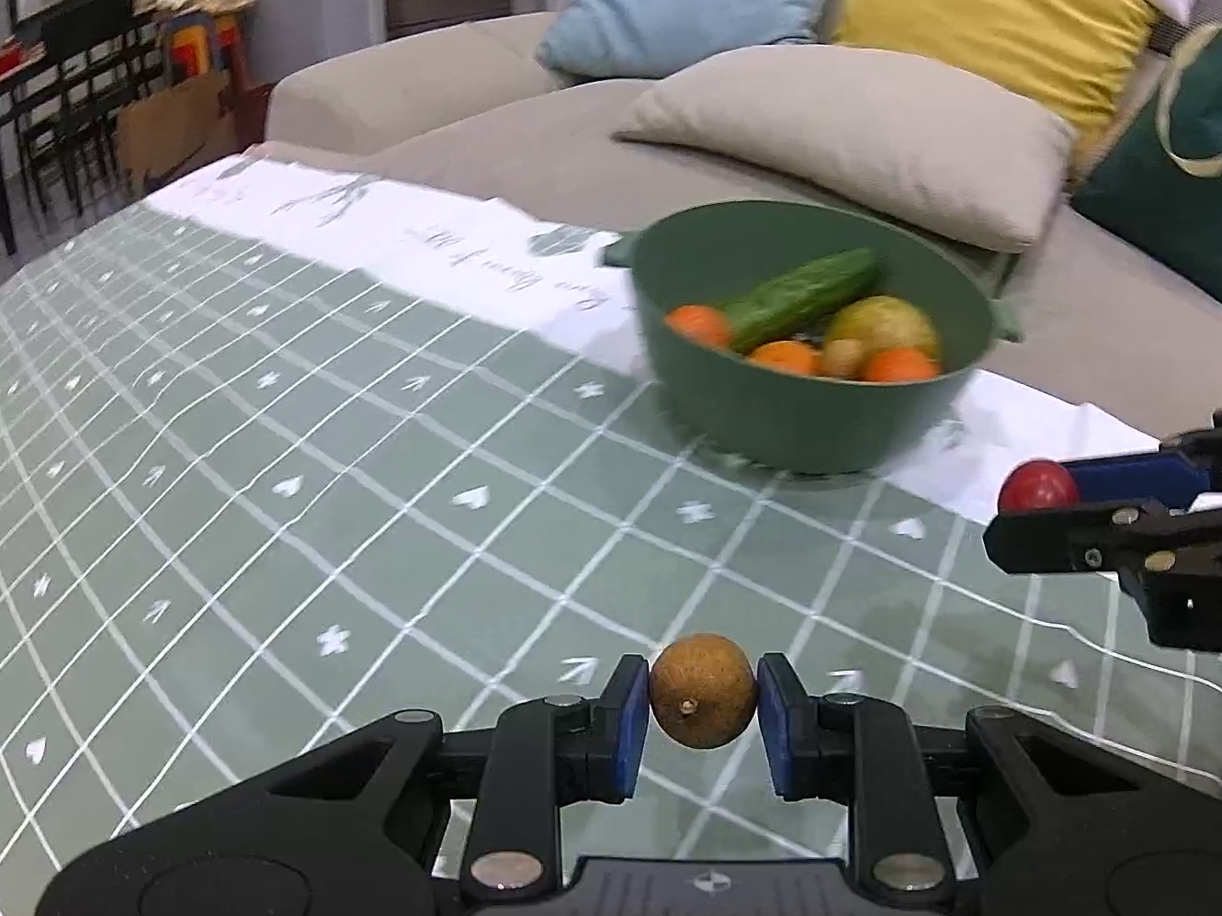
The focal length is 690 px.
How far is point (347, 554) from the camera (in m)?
0.285
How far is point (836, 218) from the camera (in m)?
0.401
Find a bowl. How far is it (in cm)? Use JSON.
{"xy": [704, 253], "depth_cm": 39.0}
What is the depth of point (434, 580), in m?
0.282
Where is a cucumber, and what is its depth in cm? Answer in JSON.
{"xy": [816, 290], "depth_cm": 37.3}
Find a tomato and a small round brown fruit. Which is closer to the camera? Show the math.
Tomato: at (1035, 485), depth ≈ 17.9 cm
Small round brown fruit: at (704, 692), depth ≈ 13.9 cm
Comparison: 13.9 < 17.9
Closer: small round brown fruit
